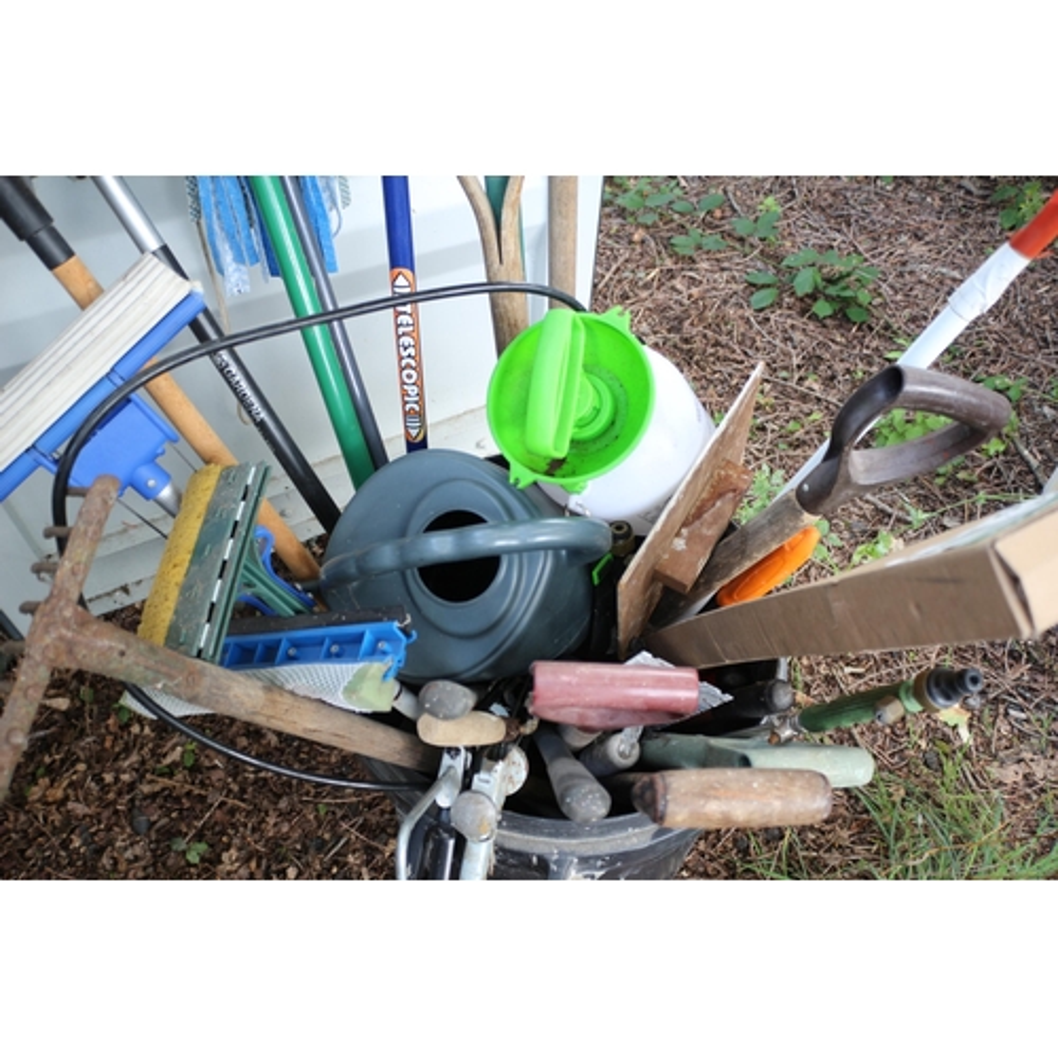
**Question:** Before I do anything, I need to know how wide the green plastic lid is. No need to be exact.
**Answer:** Maybe 17 centimeters.

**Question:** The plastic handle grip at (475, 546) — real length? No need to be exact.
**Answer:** Maybe 22 centimeters.

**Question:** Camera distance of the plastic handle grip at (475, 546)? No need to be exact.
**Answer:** Estimated at 92 centimeters.

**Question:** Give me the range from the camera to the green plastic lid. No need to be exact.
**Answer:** Depth: 99 centimeters.

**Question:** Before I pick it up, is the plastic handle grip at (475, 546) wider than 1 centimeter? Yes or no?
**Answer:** yes

